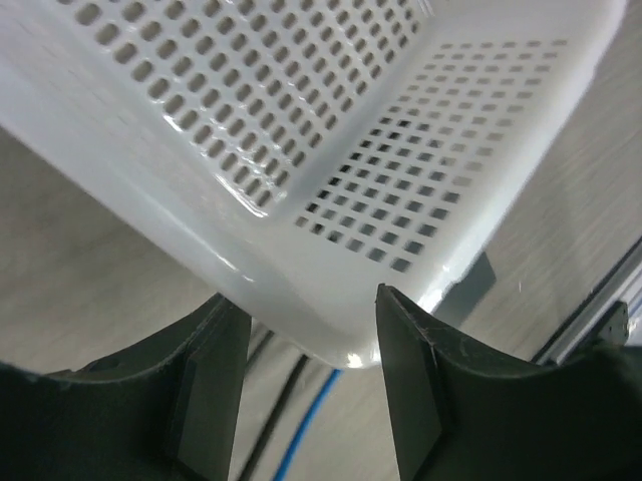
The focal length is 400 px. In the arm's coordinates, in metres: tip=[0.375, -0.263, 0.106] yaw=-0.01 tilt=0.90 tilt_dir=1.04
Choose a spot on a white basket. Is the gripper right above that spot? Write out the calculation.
White basket: at (315, 152)
Spot straight below the gripper: (231, 257)
Offset right in the picture ≈ 0.046 m
Offset up in the picture ≈ 0.059 m
Picture right, in the arm's axes = (cos(yaw), sin(yaw)) = (cos(-0.01), sin(-0.01)) = (1.000, -0.010)
Picture up, in the arm's axes = (-sin(yaw), cos(yaw)) = (0.010, 1.000)
Move = offset right · picture right + offset up · picture up = 0.046 · (1.000, -0.010) + 0.059 · (0.010, 1.000) = (0.047, 0.059) m
Goal = tip + move = (0.375, -0.263) + (0.047, 0.059) = (0.422, -0.204) m
Distance to move = √(0.047² + 0.059²) = 0.075 m
Lined up (within 0.02 m)? 0.075 ≥ 0.02, so no
